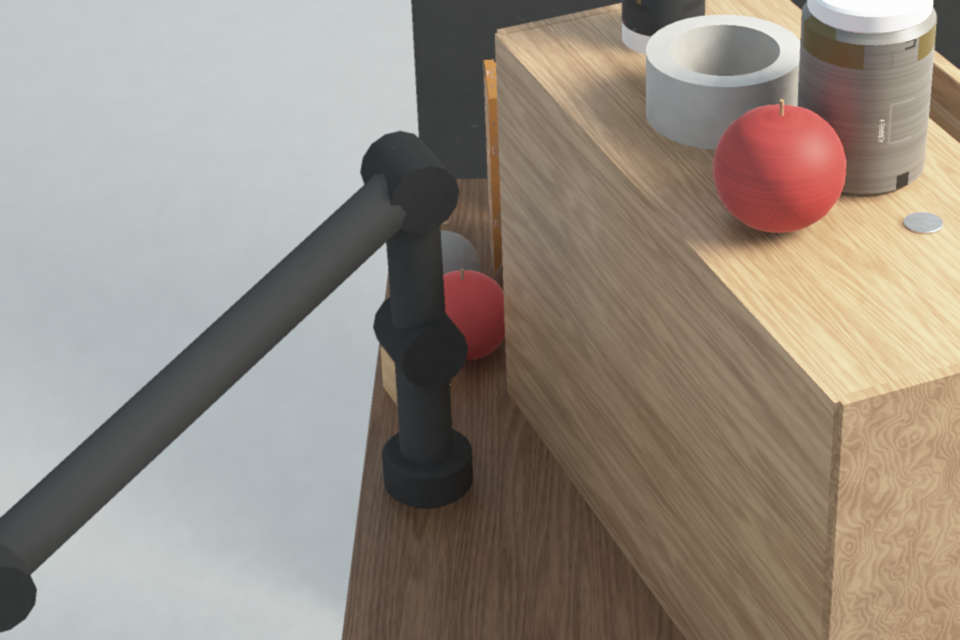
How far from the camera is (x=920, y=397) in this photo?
1379mm

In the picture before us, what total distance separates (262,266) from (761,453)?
7.934ft

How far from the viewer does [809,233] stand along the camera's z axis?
1.51 meters

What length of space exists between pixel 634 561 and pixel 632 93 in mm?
344

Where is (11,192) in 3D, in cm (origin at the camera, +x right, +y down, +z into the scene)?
(-79.8, -21.7, 405.6)

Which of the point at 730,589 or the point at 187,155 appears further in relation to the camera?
the point at 187,155

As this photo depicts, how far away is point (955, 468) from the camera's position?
1421 millimetres

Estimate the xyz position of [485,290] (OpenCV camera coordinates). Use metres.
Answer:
(0.004, -0.024, 1.947)

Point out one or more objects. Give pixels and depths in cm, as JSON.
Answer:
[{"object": "coin", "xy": [923, 223], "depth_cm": 151.5}]

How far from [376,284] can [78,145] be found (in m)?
0.72

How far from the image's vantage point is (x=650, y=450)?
166.1cm

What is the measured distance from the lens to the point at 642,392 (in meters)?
1.65

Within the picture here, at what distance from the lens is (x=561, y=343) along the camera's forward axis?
178.5 centimetres

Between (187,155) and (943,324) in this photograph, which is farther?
(187,155)

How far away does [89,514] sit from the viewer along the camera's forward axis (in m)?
1.54

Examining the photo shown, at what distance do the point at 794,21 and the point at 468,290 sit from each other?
36.1cm

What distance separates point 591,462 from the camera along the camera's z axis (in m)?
1.78

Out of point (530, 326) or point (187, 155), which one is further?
point (187, 155)
